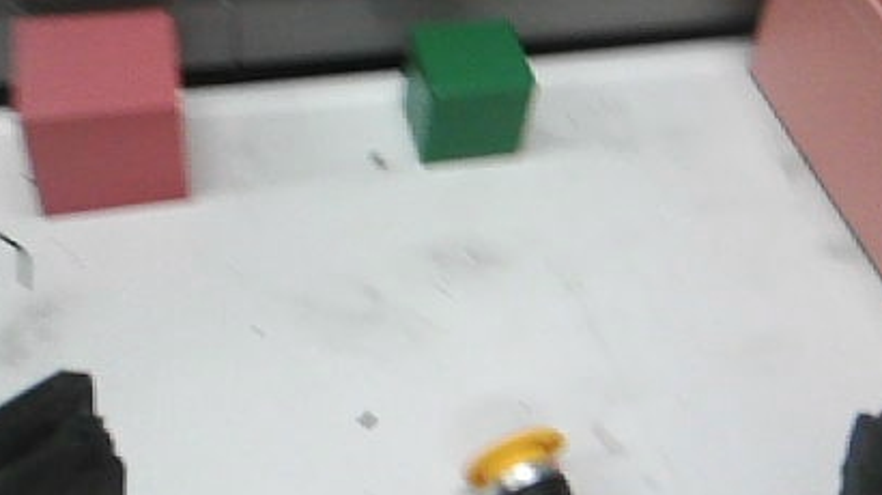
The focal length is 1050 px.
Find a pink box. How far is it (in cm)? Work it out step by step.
Position in the image: (97, 78)
Edges: (91, 14), (105, 207)
Span in pixels = √((105 - 91)² + (207 - 14)²) = 194 px
Physical span ≈ 8.0 cm
Depth = focal length × physical span / span in pixels = 1050 × 8.0 / 194 = 43.3 cm
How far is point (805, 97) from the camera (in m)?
0.515
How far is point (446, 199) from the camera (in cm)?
48.0
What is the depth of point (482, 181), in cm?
49.1
